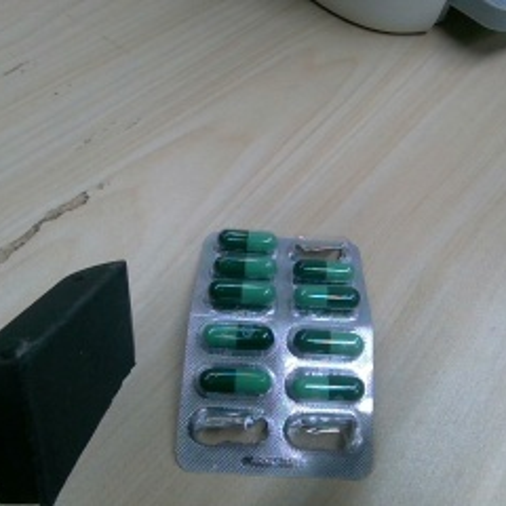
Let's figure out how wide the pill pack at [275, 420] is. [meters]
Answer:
0.057m
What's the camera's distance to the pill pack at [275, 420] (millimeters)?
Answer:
134mm
